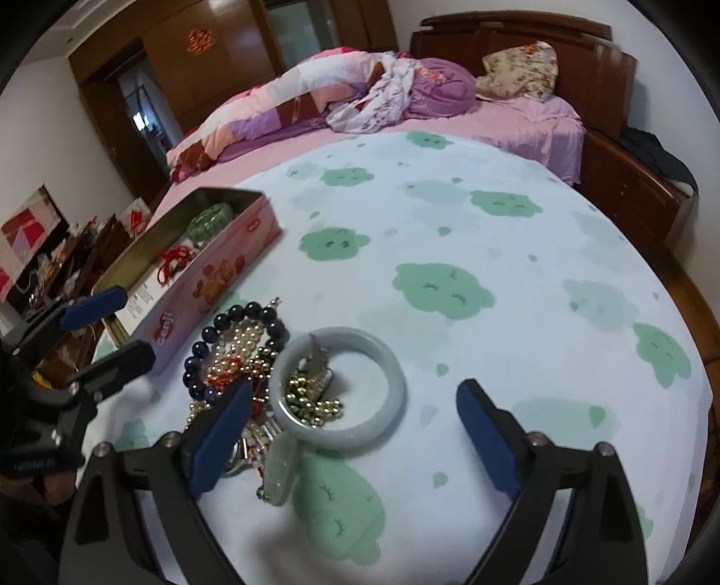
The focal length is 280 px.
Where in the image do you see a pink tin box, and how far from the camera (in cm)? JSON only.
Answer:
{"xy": [212, 270], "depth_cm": 21.1}

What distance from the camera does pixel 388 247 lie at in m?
0.213

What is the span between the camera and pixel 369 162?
304mm

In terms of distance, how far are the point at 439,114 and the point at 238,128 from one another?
791 millimetres

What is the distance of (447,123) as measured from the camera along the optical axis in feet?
2.475

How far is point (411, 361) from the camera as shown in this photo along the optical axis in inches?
6.00

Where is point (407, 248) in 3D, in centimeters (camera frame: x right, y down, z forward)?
(4.4, -4.5, 20.7)

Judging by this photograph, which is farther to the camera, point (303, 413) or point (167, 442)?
point (303, 413)

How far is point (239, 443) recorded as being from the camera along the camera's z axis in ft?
0.450

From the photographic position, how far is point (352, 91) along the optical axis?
2.666ft

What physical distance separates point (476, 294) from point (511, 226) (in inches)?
3.20

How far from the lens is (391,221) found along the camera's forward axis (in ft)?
0.761

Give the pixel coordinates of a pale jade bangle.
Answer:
[342, 387]

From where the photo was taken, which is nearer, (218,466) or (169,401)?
(218,466)

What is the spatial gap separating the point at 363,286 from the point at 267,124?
3.416 ft

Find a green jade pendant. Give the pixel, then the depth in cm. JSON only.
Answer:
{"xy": [281, 468], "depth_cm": 12.6}

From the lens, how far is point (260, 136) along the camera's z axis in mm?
927

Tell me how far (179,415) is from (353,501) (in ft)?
0.448

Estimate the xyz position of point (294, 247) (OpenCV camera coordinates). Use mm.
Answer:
(-51, -54, 243)

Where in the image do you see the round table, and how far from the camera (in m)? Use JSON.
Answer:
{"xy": [495, 252], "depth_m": 0.182}

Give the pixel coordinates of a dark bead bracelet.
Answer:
(221,342)
